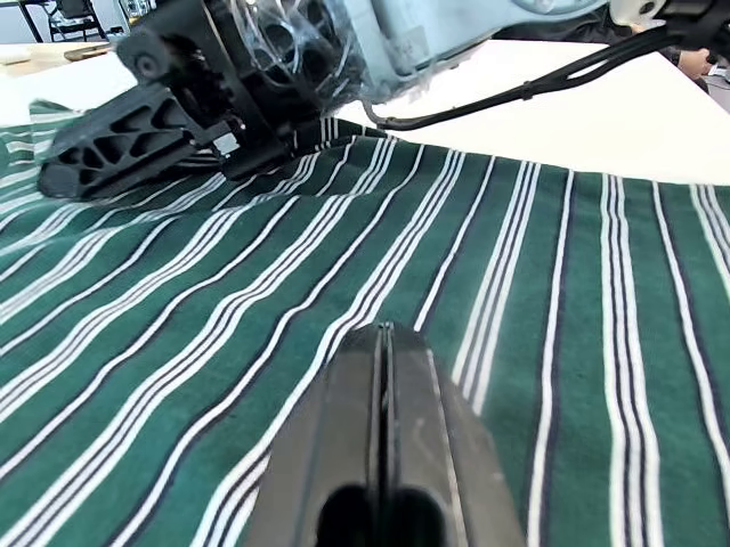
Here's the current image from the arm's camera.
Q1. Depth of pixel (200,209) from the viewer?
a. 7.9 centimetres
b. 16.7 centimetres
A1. b. 16.7 centimetres

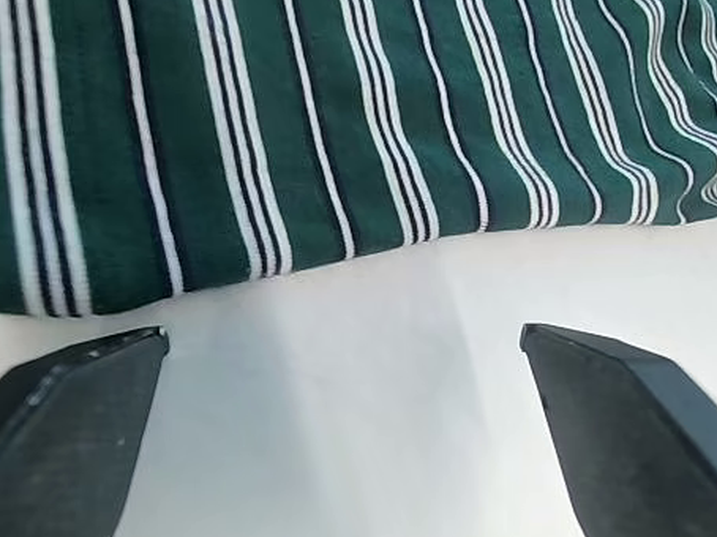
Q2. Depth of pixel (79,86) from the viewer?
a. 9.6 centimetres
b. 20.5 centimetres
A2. a. 9.6 centimetres

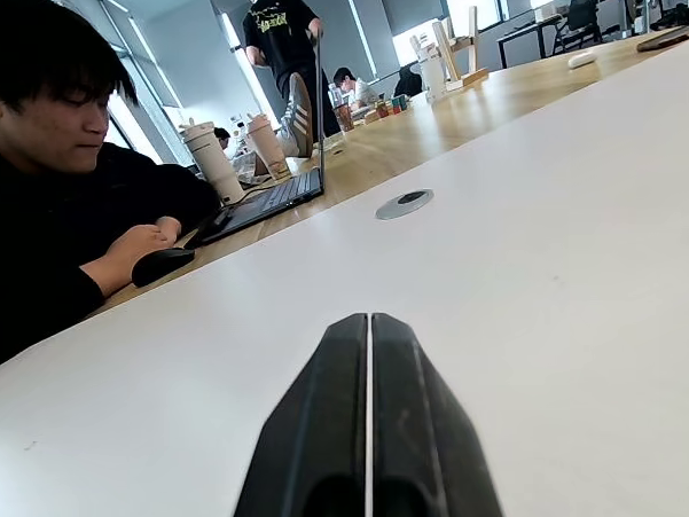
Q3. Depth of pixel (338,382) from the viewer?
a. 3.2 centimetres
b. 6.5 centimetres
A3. b. 6.5 centimetres

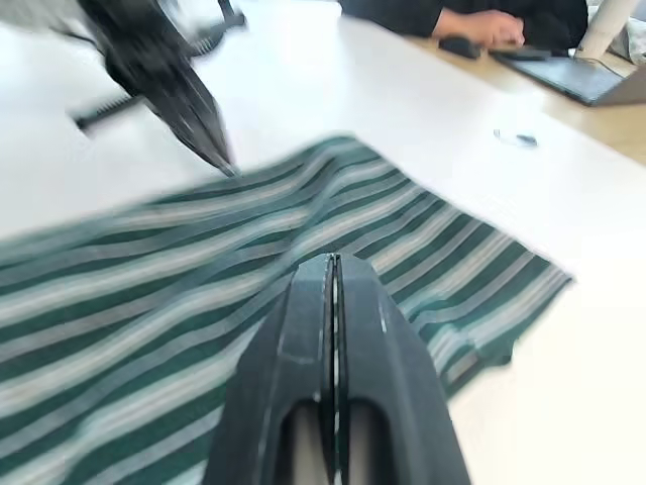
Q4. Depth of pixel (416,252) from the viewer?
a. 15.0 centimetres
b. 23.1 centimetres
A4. b. 23.1 centimetres

